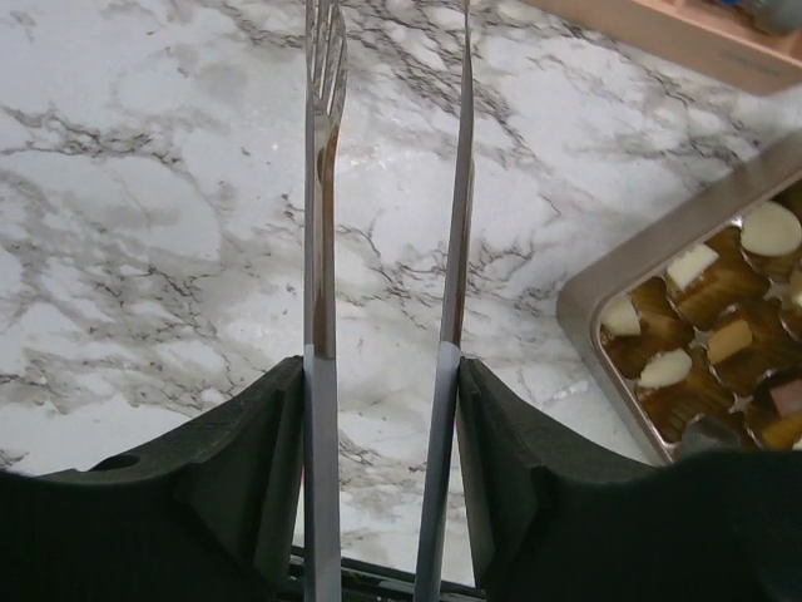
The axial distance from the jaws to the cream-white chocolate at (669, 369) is 6.4 cm.
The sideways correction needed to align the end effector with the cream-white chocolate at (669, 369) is 15.2 cm right.
